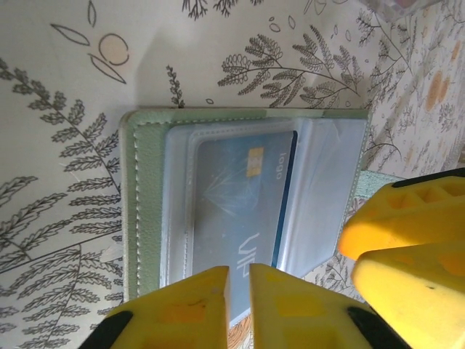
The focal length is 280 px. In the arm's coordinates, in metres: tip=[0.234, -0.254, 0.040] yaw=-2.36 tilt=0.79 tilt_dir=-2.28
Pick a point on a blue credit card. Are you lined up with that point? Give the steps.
Blue credit card: at (243, 176)
Going straight down, the gripper lands at: (209, 257)
Error right in the image ~ 0.018 m
Error up in the image ~ 0.028 m
Image right, in the arm's axes = (cos(yaw), sin(yaw)) = (cos(-2.36), sin(-2.36)) = (-0.710, -0.704)
Image up, in the arm's axes = (-sin(yaw), cos(yaw)) = (0.704, -0.710)
Move = error right * image right + error up * image up = 0.018 * (-0.710, -0.704) + 0.028 * (0.704, -0.710) = (0.007, -0.033) m
New position = tip + move = (0.234, -0.254) + (0.007, -0.033) = (0.241, -0.287) m
Length of the move = sqrt(0.007**2 + (-0.033)**2) = 0.034 m
Lined up (within 0.02 m)? 0.034 >= 0.02, so no
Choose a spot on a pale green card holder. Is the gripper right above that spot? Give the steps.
Pale green card holder: at (144, 129)
Going straight down, the gripper lands at: (209, 257)
Error right in the image ~ -0.016 m
Error up in the image ~ 0.050 m
Image right, in the arm's axes = (cos(yaw), sin(yaw)) = (cos(-2.36), sin(-2.36)) = (-0.710, -0.704)
Image up, in the arm's axes = (-sin(yaw), cos(yaw)) = (0.704, -0.710)
Move = error right * image right + error up * image up = -0.016 * (-0.710, -0.704) + 0.050 * (0.704, -0.710) = (0.047, -0.024) m
New position = tip + move = (0.234, -0.254) + (0.047, -0.024) = (0.281, -0.278) m
Length of the move = sqrt(0.047**2 + (-0.024)**2) = 0.053 m
Lined up (within 0.02 m)? 0.053 >= 0.02, so no
